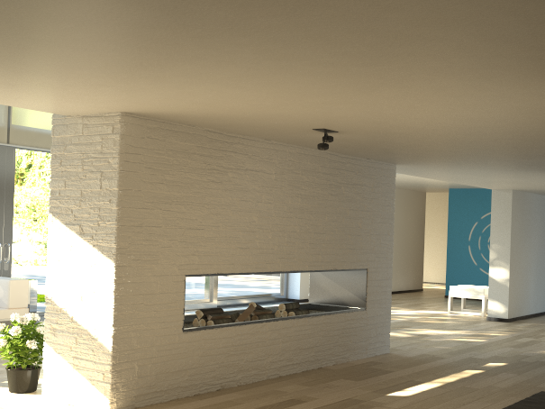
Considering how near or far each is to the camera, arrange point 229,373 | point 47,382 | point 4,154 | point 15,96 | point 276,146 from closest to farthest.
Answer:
point 15,96 → point 47,382 → point 229,373 → point 276,146 → point 4,154

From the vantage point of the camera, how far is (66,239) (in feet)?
18.2

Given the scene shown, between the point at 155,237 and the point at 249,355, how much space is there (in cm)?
142

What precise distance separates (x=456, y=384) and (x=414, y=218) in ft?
35.5

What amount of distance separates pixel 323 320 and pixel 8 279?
3.14 meters

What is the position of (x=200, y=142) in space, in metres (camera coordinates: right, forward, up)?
(-0.52, 5.86, 0.45)

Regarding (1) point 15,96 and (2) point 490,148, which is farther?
(2) point 490,148

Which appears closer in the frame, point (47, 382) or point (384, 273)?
point (47, 382)

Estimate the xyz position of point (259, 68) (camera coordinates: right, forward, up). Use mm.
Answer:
(-55, 3651, 617)

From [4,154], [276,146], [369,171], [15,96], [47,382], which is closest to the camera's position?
[15,96]

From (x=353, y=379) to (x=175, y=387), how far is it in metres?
1.66

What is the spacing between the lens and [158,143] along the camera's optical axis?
18.1 ft

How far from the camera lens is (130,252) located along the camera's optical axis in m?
5.32

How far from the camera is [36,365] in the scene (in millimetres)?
5849

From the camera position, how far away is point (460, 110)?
457cm

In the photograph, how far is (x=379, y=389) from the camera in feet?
20.3

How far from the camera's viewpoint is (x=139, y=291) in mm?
5385

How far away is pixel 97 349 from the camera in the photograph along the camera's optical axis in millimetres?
5283

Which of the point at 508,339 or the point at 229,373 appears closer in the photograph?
the point at 229,373

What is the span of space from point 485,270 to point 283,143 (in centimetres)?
970

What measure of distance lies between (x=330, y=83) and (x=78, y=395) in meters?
2.84

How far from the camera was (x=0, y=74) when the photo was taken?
13.5ft

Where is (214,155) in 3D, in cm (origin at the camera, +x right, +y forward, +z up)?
(-43, 599, 36)
